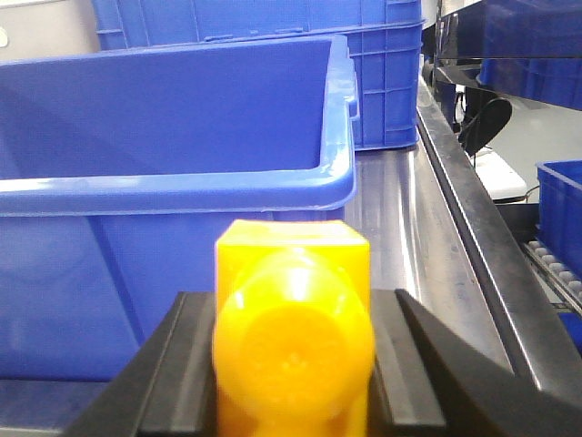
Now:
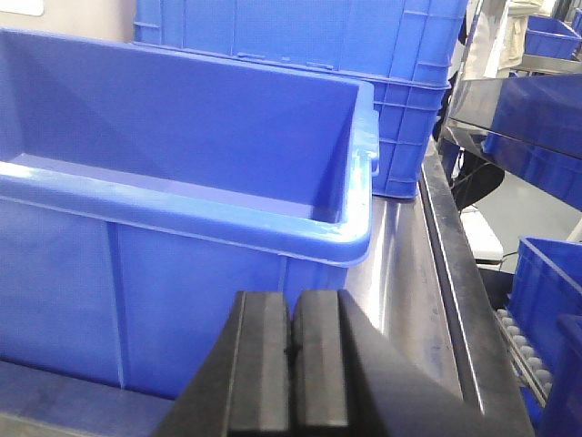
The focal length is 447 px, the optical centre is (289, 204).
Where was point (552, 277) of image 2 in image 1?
[577, 196]
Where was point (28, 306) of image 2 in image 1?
[39, 320]
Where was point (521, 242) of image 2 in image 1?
[539, 169]
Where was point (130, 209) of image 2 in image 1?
[105, 199]
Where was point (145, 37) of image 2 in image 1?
[111, 44]
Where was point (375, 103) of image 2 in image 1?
[352, 55]
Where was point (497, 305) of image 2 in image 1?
[528, 238]
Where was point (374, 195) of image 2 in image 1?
[374, 151]
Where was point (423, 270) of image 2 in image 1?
[435, 212]
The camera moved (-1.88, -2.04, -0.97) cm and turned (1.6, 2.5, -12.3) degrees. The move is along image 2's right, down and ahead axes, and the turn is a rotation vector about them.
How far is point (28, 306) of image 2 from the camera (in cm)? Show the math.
In image 1: (39, 320)
Lens distortion: small
Corrected for the turn = (39, 320) rotated by (-1.6, -2.5, 12.3) degrees = (-10, 277)
Shift in x = -10 − 28 = -38 px
Pixels from centre = -10 − 289 = -299 px
Depth = (focal length × move right − pixels from centre × move ahead) ÷ shift = (447 × (-1.88) − (-299) × (-0.97)) ÷ (-38) = (-840.36 − 290.03) ÷ (-38) = -1130.39 ÷ (-38) = 29.7 cm
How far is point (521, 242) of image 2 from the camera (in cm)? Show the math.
In image 1: (539, 169)
Lens distortion: small
Corrected for the turn = (539, 169) rotated by (-1.6, -2.5, 12.3) degrees = (514, 233)
Shift in y = 233 − 242 = -9 px, too small to triangulate
Depth by eye ≈ 97.2 cm
